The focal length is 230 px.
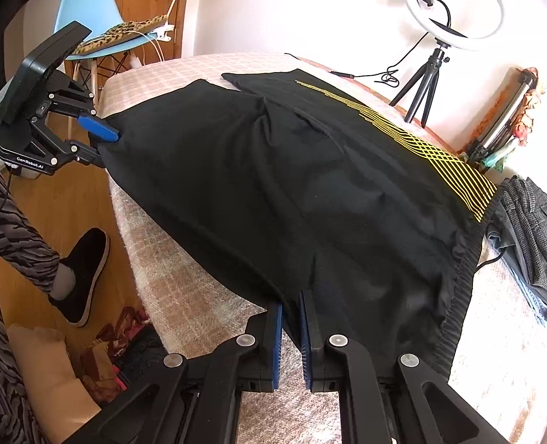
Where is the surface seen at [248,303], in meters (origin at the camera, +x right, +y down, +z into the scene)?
(-0.016, 0.052, 0.142)

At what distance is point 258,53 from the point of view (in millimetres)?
595

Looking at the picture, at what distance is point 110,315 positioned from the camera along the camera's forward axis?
0.424 m

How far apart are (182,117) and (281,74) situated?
0.289m

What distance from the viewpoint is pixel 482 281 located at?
18.9 centimetres

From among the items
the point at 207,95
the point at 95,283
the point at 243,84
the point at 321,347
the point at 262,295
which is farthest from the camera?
the point at 95,283

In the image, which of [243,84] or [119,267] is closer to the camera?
[243,84]

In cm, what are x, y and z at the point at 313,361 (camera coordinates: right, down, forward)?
(1.3, 4.7, 6.8)

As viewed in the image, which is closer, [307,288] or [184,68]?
[307,288]

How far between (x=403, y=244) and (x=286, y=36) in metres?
0.934

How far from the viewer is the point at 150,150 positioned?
0.672 ft

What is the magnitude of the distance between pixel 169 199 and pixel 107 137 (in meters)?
0.141

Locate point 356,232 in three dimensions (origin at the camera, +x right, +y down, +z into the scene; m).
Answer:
(0.068, 0.009, 0.185)

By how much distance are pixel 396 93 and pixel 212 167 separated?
0.579 metres

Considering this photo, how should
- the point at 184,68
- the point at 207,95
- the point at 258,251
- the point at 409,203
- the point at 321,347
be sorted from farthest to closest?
the point at 184,68 → the point at 207,95 → the point at 409,203 → the point at 258,251 → the point at 321,347

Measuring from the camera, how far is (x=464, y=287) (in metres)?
0.159

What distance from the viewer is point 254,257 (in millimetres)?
152

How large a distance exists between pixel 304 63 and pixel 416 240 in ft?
2.042

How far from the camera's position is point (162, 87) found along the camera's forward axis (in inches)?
12.97

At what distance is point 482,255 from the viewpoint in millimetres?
215

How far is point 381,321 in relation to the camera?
137 millimetres

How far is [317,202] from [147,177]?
14.8cm

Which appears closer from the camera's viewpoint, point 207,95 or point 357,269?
point 357,269
